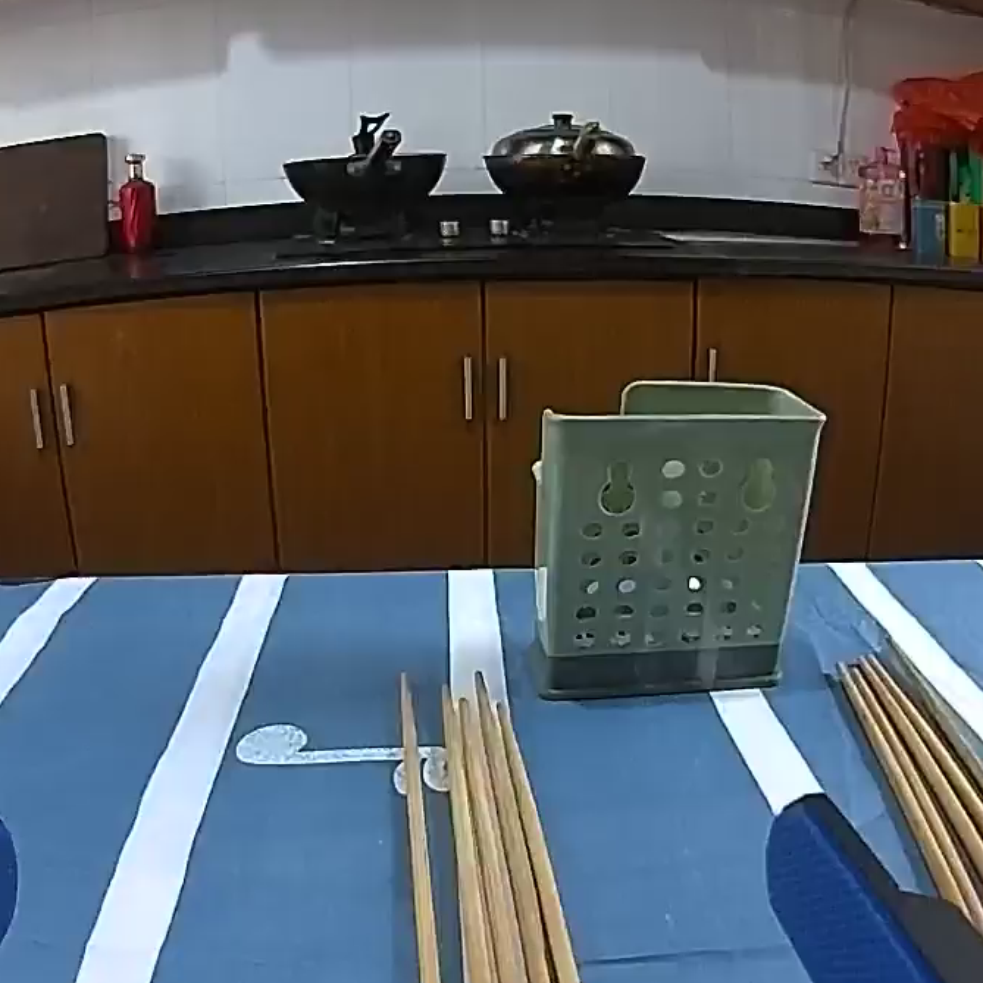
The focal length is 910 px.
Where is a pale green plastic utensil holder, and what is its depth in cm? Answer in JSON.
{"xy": [667, 550], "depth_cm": 41.6}
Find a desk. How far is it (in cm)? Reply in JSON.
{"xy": [160, 917], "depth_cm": 30.7}
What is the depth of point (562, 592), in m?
0.425
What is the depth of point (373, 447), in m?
1.586
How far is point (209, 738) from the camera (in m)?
0.421
